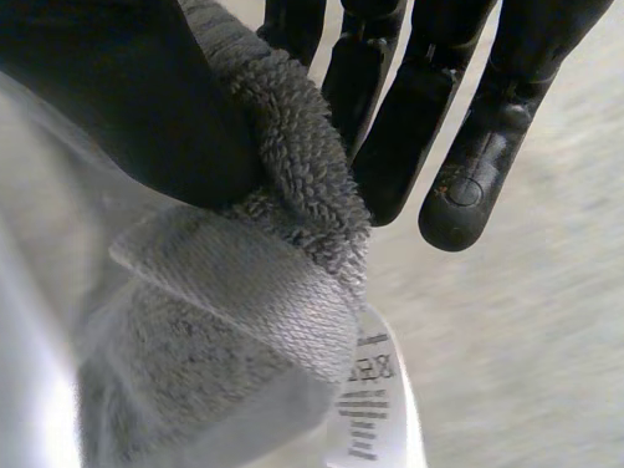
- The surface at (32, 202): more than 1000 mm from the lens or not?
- no
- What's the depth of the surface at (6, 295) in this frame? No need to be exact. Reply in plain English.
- Approximately 560 mm.
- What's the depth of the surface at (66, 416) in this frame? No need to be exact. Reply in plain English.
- Roughly 535 mm.
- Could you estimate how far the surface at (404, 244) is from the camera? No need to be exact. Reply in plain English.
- 557 mm from the camera.
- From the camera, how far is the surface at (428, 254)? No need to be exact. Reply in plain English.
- The depth is 555 mm.
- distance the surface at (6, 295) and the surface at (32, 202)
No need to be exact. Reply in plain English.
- Estimated: 114 mm.
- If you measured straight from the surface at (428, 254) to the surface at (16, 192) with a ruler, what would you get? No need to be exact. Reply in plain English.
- Roughly 495 mm in a straight line.
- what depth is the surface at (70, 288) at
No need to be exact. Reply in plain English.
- The camera is 561 mm from the surface at (70, 288).
